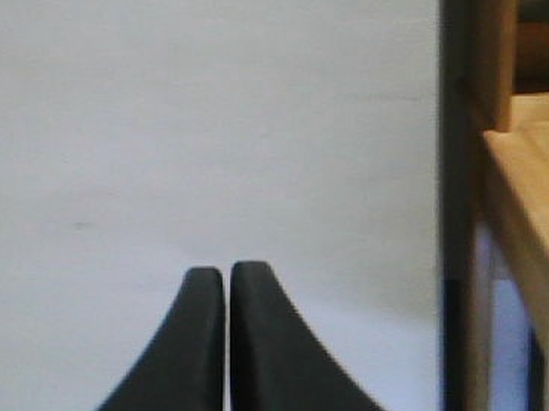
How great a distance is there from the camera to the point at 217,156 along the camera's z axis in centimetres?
91.3

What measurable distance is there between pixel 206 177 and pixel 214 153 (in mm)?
35

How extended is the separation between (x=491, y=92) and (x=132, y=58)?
432 millimetres

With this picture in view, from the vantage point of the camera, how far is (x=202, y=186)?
3.060ft

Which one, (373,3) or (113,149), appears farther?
(113,149)

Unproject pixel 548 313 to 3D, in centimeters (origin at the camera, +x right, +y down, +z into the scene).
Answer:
(23.6, 9.2, 67.4)

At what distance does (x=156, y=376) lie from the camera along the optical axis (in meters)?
0.086

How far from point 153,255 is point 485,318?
0.533 meters

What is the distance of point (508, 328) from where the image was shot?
123.6cm

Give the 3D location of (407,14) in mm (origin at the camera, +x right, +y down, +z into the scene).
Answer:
(148, -212, 813)

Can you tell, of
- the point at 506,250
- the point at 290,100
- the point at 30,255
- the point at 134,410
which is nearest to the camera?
the point at 134,410

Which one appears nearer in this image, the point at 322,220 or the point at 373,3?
the point at 373,3

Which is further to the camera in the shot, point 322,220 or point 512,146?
point 322,220

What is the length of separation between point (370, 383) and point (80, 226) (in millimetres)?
445

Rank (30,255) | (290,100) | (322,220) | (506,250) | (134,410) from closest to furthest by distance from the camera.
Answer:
(134,410) → (506,250) → (290,100) → (322,220) → (30,255)

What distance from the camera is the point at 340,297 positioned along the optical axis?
3.229 ft

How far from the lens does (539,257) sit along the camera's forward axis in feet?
2.157

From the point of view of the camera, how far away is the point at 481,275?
1.072 meters

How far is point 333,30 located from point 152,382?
2.559 ft

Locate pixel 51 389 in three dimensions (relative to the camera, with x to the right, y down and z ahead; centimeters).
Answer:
(-33.1, 27.2, 110.8)

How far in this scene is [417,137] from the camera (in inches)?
34.47

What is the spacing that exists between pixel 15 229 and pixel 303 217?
39.2 centimetres

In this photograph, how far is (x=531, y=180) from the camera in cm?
74.3
